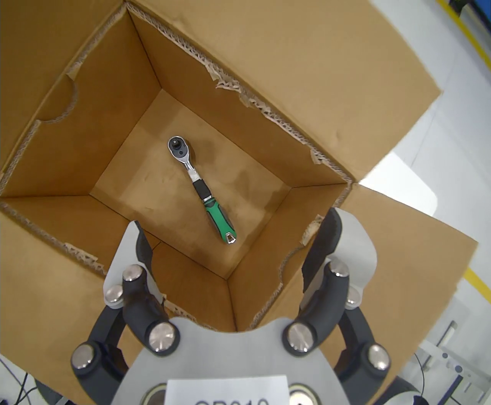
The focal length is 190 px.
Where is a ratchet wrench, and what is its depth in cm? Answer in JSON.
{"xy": [201, 189], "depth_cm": 31.3}
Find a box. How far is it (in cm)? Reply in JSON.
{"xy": [114, 114], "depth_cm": 24.0}
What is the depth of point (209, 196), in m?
0.317
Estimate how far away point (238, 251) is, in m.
0.349
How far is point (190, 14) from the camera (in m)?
0.153
